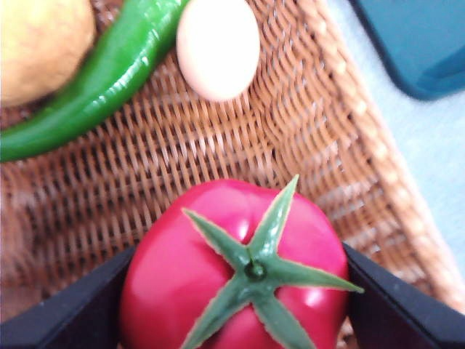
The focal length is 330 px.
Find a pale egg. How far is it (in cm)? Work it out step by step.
Position in the image: (219, 43)
Endpoints: (176, 51), (259, 51)
Size in the image = 259 - 176 = 83 px
Real size ≈ 4.4 cm
Distance = focal length × real size / size in the image = 330 × 4.4 / 83 = 17.5 cm
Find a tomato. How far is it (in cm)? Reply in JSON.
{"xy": [240, 270], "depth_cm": 9.9}
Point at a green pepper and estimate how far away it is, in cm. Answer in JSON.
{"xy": [110, 73], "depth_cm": 16.8}
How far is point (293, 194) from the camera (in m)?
0.122
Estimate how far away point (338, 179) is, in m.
0.154
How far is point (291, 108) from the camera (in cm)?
17.3
